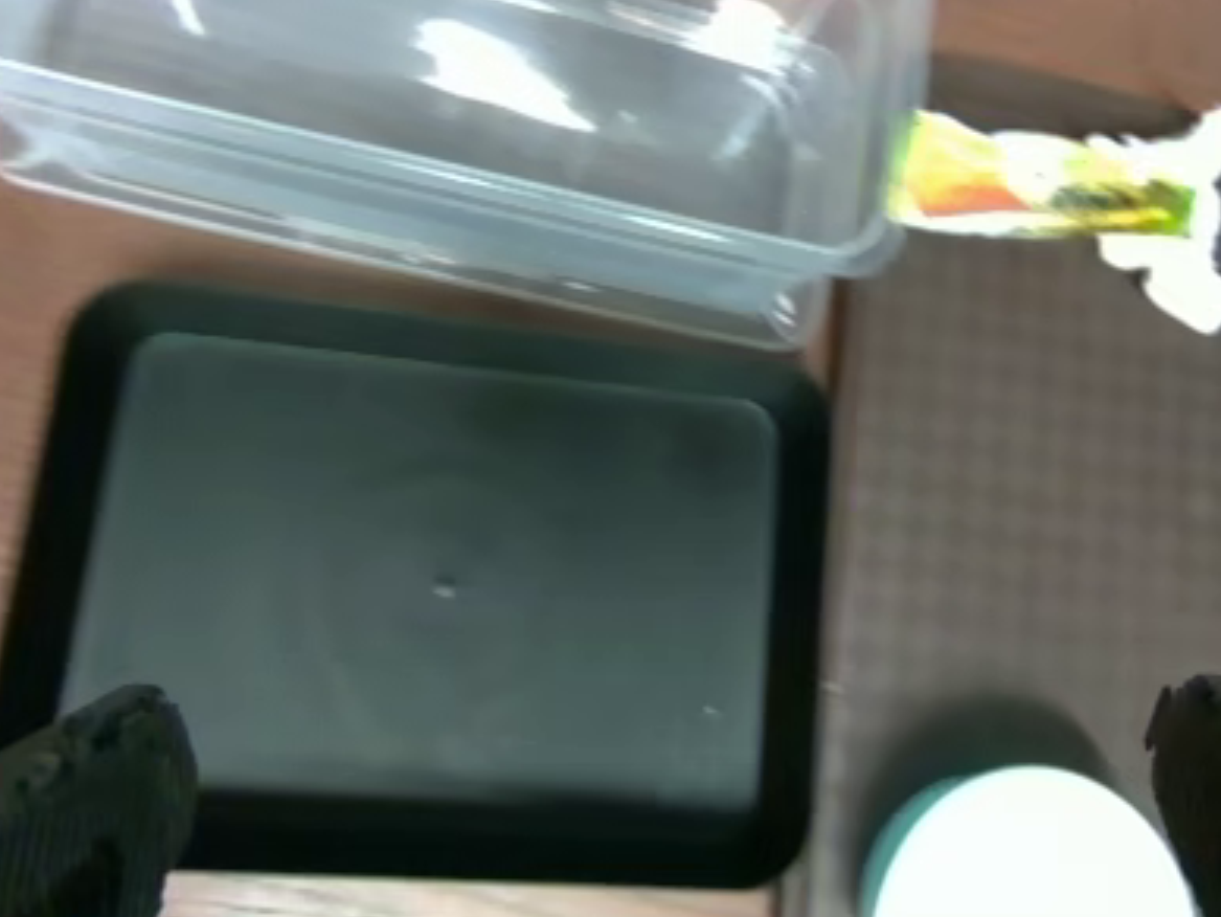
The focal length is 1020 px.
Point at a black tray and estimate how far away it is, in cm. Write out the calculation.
Position in the image: (437, 541)
Endpoints: (26, 557), (814, 655)
Size in pixels = sqrt((814 - 26)**2 + (655 - 557)**2) = 794 px
True size ~ 28.4 cm
Depth = focal length * true size / size in pixels = 1020 * 28.4 / 794 = 36.5 cm
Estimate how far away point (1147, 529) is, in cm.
43.5
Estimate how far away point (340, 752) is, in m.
0.36
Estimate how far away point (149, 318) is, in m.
0.37
